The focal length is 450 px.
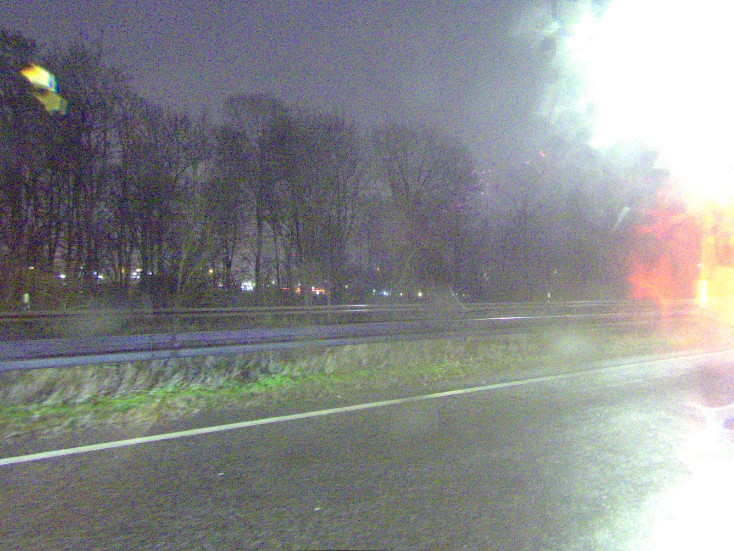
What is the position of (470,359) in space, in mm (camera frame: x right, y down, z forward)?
(1790, 1406, 7950)

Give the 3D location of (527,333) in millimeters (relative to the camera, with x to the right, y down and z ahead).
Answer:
(3575, 1246, 10257)

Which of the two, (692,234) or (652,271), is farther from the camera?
(652,271)

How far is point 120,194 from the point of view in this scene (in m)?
38.5

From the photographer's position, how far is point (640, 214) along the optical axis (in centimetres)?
6069

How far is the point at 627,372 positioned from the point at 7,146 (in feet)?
87.1

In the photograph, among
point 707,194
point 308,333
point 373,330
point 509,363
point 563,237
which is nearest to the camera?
point 308,333

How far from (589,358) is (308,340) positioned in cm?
535

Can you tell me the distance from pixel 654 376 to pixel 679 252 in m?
2.61

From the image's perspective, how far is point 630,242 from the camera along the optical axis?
35745 mm

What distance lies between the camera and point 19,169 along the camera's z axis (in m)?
25.3

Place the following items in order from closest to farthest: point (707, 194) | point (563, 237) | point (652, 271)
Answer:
1. point (707, 194)
2. point (652, 271)
3. point (563, 237)

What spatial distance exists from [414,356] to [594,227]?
211 ft

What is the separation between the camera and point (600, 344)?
33.7 ft

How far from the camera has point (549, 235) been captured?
56.5 metres

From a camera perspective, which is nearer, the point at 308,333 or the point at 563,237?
the point at 308,333

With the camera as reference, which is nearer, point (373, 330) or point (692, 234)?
point (373, 330)

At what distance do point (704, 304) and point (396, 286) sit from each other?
54.9ft

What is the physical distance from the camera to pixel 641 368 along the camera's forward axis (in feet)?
25.4

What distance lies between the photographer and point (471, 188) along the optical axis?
41.0 m

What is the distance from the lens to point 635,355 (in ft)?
30.3

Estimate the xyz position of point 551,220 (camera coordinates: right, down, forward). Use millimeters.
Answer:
(22459, -6488, 56491)

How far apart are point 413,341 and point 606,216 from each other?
6260cm
